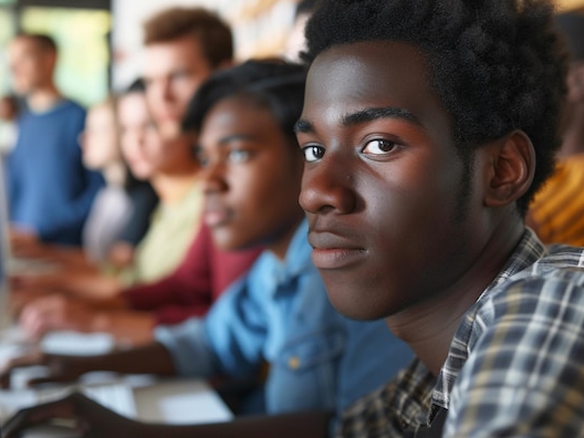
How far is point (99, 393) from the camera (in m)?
1.293
